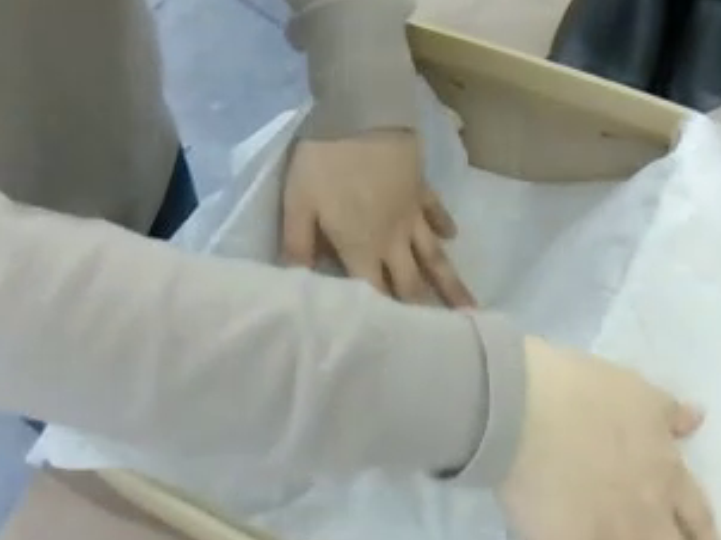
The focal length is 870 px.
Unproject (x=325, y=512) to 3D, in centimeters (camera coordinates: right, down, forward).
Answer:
(-1.7, 11.9, 41.6)

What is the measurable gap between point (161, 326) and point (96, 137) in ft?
1.233

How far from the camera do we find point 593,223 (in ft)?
1.579

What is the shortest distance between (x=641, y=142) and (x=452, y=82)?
129 millimetres

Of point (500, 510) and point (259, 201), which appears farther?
point (259, 201)

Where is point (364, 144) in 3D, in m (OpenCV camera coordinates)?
(0.002, -0.072, 0.493)

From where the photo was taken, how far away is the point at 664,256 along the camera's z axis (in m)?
0.435

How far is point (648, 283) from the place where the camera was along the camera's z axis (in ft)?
1.399

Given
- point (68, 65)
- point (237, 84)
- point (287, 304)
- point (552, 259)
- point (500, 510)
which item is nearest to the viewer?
point (287, 304)

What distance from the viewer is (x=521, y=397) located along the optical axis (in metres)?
0.325

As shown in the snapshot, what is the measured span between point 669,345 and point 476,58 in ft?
0.720

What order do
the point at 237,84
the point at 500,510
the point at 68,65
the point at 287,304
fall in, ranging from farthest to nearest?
the point at 237,84
the point at 68,65
the point at 500,510
the point at 287,304

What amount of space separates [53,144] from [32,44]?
0.299ft

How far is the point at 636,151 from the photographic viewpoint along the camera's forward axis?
52.6cm

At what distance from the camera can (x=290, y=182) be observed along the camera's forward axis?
50.2cm

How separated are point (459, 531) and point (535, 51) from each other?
1.424 feet

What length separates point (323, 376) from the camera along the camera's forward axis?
310 mm

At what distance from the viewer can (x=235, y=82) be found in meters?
1.951

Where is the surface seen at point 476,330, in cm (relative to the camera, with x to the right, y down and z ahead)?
(4.4, 2.3, 33.1)

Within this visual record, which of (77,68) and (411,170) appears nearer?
(411,170)

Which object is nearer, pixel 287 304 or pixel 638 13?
pixel 287 304

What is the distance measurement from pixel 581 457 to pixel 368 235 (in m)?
0.197

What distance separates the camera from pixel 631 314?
0.417 metres
